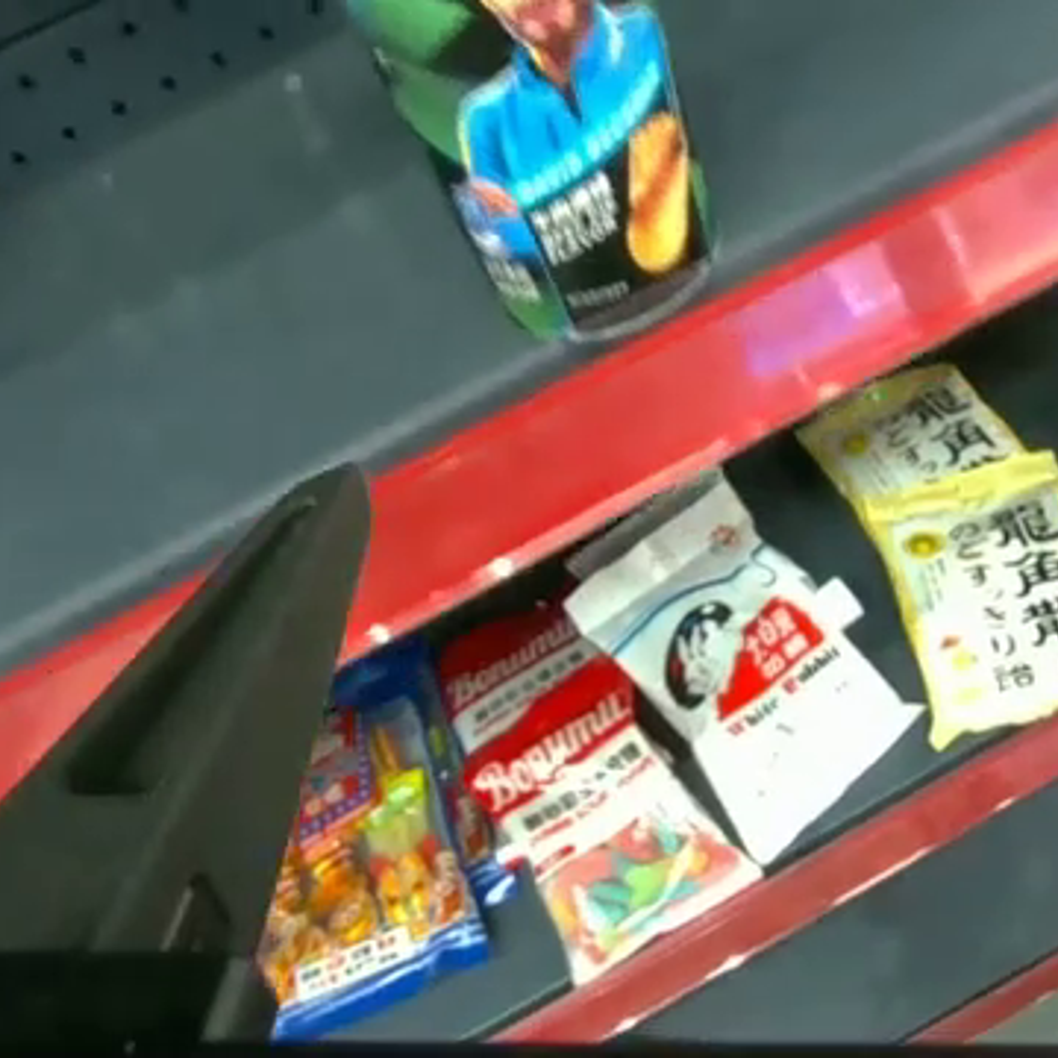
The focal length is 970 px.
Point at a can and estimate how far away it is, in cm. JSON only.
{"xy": [530, 83], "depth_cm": 20.1}
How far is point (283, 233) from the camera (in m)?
0.342
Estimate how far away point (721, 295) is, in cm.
25.5
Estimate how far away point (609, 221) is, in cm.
22.8
